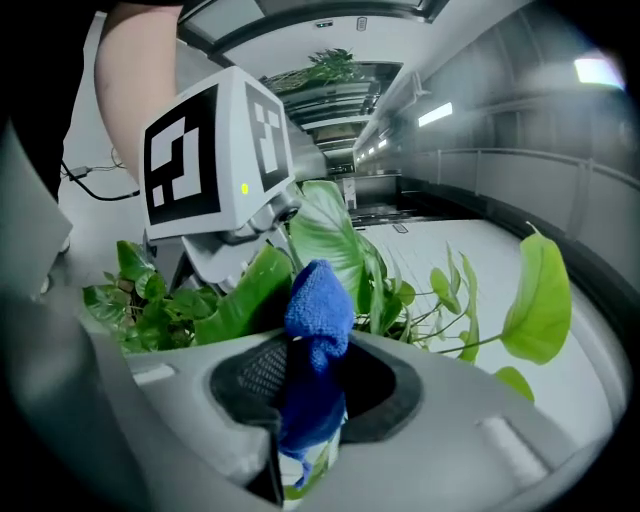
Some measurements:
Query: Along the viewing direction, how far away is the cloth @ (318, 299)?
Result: 8.3 centimeters
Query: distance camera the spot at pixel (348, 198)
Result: 328.6 centimeters
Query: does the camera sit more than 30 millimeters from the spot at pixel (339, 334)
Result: Yes
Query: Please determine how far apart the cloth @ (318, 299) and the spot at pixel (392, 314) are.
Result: 20.9 centimeters
